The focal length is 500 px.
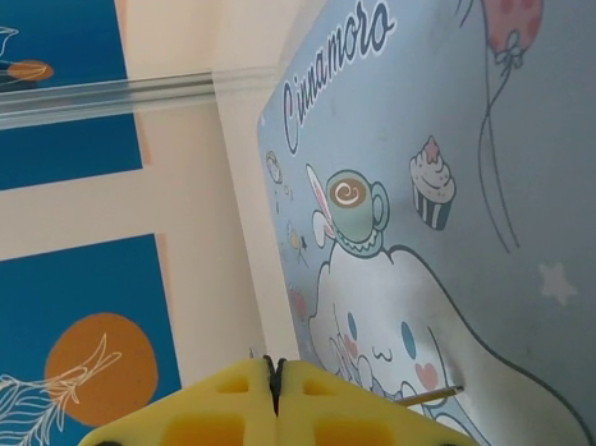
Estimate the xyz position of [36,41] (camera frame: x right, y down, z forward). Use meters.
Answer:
(-0.343, -0.238, 0.627)

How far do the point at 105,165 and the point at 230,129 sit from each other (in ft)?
0.79

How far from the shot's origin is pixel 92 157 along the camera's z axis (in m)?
0.79

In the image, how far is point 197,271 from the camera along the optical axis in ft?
2.61

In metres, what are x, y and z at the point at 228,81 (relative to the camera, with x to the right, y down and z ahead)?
(-0.093, -0.188, 0.654)

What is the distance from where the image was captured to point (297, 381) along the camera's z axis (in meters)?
0.08

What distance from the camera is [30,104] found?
2.482ft

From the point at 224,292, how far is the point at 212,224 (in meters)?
0.11

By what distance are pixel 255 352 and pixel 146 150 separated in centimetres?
37.1

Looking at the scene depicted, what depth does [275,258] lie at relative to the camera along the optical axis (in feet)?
1.86

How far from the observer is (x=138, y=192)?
31.35 inches

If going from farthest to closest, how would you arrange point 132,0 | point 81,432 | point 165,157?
point 165,157, point 81,432, point 132,0

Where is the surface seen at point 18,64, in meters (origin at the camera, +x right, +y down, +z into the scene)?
(-0.391, -0.222, 0.668)

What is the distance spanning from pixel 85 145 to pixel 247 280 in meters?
0.34

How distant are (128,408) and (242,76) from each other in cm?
51.4

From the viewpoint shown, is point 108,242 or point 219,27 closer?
point 219,27

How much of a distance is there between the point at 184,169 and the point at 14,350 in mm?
374

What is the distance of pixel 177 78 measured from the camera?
81.0 centimetres

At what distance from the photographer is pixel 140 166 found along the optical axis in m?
0.80

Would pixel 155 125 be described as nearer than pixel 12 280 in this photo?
No

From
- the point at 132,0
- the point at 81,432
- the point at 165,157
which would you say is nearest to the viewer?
the point at 132,0

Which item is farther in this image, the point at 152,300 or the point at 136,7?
the point at 152,300

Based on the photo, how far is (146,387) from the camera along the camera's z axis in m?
0.75
